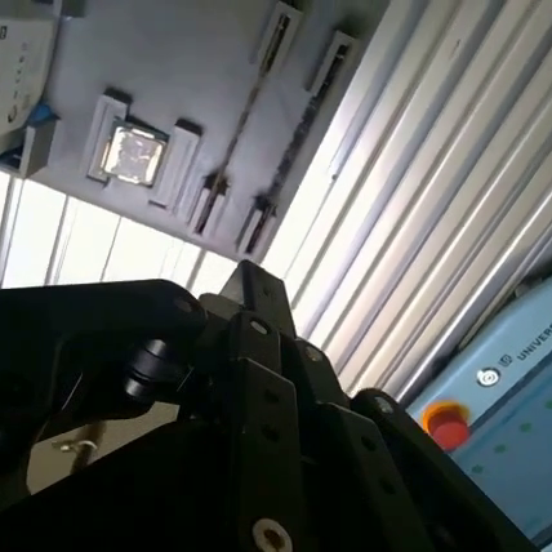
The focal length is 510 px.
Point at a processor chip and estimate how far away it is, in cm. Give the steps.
Position in the image: (132, 155)
Edges: (108, 145), (159, 163)
Size in pixels = √((159 - 108)² + (163 - 145)²) = 54 px
Real size ≈ 3.3 cm
Depth = focal length · real size / size in pixels = 510 · 3.3 / 54 = 31.2 cm
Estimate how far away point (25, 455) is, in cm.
7.1
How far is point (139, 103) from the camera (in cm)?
31.5
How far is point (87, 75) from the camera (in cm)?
30.8
